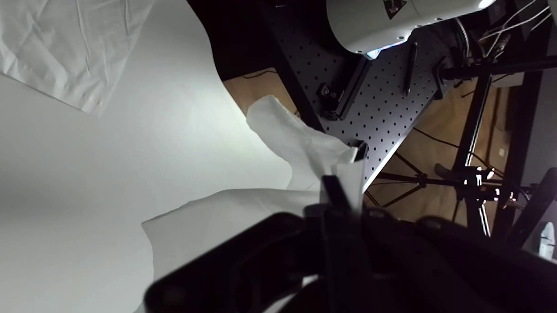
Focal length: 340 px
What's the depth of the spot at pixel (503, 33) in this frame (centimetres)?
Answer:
108.5 cm
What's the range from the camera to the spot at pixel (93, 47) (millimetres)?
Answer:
427 mm
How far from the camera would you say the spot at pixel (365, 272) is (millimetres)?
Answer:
89 mm
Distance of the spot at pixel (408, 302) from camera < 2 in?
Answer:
no
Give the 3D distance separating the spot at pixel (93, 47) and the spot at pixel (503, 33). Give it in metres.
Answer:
1.167 m
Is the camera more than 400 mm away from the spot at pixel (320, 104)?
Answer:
yes
